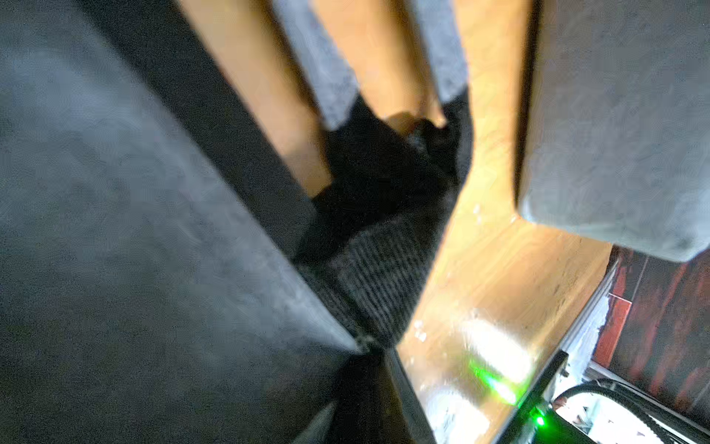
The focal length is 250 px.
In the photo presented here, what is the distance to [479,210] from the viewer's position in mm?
121

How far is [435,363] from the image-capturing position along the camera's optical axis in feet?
0.459

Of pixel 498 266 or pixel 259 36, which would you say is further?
pixel 498 266

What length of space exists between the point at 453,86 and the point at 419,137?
0.057 ft

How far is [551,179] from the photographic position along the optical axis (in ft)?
0.402

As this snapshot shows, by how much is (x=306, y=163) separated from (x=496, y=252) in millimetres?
128

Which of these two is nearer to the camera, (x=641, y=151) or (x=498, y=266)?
(x=641, y=151)

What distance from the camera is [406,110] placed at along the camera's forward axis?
0.253 feet

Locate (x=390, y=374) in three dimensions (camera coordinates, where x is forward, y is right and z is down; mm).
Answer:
(80, 11, 46)

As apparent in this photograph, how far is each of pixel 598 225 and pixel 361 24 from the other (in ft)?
0.449

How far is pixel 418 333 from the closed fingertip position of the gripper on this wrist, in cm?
3.9

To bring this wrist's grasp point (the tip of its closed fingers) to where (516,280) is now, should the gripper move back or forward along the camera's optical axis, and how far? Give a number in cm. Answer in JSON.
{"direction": "forward", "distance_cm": 8.7}

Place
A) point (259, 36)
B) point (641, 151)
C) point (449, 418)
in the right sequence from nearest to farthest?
point (259, 36) < point (641, 151) < point (449, 418)

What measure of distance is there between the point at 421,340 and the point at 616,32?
136mm

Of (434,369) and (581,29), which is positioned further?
(434,369)

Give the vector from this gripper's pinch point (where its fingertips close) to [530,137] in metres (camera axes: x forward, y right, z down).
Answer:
(0.025, 0.084, -0.089)

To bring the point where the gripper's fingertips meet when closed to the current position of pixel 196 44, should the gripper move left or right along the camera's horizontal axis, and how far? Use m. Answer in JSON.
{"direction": "left", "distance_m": 0.030}

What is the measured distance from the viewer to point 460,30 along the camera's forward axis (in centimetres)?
7.8

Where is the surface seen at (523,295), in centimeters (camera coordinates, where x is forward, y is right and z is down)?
(20.1, 13.5, 5.6)

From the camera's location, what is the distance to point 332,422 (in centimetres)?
6.5

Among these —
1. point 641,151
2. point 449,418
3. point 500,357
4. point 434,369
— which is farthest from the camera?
point 500,357

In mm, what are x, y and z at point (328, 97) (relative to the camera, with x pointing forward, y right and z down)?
(60, -7, -28)

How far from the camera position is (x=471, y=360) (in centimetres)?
17.3

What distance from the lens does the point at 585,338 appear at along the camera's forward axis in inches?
17.49

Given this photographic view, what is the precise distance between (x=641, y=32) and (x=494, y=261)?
4.19 inches

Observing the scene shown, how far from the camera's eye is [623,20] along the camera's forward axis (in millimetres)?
84
